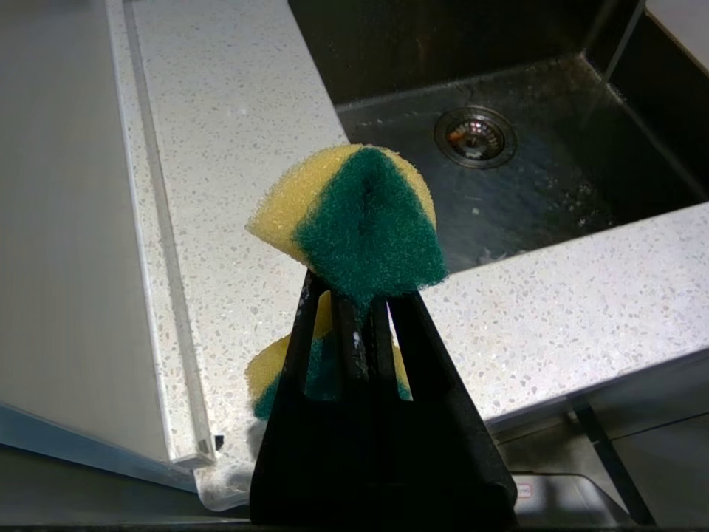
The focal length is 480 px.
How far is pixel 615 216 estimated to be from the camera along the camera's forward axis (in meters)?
0.633

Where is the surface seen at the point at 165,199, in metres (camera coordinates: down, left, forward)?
(-0.051, 0.146, 0.359)

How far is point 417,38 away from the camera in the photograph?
65.7 cm

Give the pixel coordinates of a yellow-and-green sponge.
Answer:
(355, 215)

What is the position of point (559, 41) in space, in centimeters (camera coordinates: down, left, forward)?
(-33.0, -29.9, 73.8)

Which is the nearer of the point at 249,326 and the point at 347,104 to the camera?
the point at 249,326

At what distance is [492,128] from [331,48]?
25.4cm

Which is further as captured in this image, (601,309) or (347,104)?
(347,104)

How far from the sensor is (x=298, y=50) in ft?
1.483

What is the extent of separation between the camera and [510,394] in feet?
0.997

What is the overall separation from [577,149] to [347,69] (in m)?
0.334

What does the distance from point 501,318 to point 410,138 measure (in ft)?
1.409

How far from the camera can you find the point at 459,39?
0.678 m

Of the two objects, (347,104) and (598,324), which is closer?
(598,324)

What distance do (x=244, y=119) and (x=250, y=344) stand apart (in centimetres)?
20.2

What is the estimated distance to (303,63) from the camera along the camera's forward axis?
0.444 meters

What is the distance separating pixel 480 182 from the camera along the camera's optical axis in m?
0.656

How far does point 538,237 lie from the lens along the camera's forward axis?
612mm
